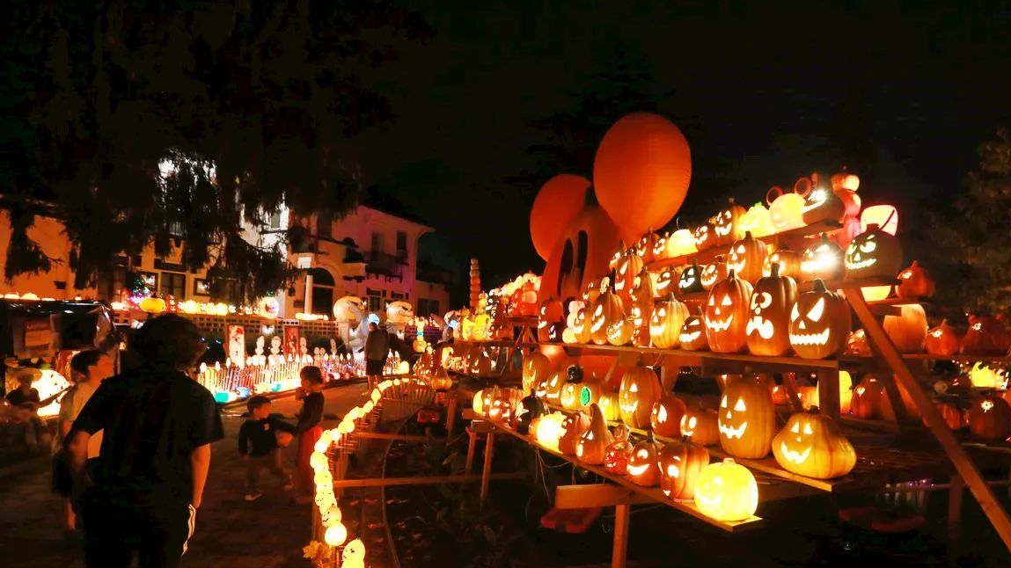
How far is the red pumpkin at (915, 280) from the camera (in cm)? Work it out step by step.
Opposite edges: (896, 286), (935, 286)
Actual size ≈ 21.6 cm
Size in pixels = 935 − 896 = 39 px
Focal length ≈ 610 px
Distance = focal length × actual size / size in pixels = 610 × 21.6 / 39 = 337.8 cm
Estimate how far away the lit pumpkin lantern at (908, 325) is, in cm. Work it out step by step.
Opposite edges: (905, 304), (905, 353)
Actual size ≈ 32.2 cm
Size in pixels = 353 − 304 = 49 px
Distance = focal length × actual size / size in pixels = 610 × 32.2 / 49 = 400.9 cm
